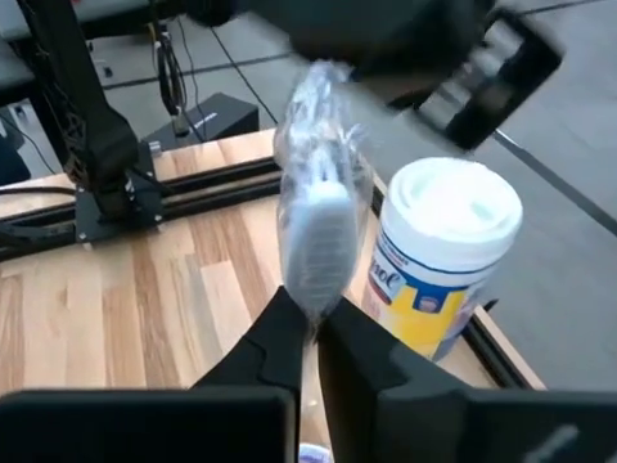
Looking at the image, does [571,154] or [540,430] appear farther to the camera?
[571,154]

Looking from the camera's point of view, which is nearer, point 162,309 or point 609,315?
point 162,309

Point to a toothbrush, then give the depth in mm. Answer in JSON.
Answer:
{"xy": [316, 232], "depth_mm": 85}

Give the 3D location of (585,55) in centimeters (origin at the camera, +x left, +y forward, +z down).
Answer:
(-188.9, 305.8, -120.6)

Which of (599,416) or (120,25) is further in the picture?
(120,25)

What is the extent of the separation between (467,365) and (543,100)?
2.642m

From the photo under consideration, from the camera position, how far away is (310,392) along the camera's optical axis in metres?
0.445

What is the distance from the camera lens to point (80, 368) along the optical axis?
1.474 ft

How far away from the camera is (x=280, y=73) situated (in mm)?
2805

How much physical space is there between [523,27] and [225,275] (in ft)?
1.442

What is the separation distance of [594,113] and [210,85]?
228.6cm

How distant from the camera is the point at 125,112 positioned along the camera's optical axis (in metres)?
2.314

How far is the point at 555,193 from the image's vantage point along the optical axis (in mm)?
2051

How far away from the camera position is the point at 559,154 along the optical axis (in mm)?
2264

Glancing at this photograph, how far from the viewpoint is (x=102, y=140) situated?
493mm

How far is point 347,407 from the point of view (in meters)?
0.073

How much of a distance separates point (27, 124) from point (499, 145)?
7.224 feet

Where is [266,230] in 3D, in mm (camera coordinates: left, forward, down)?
(63, 608, -1)
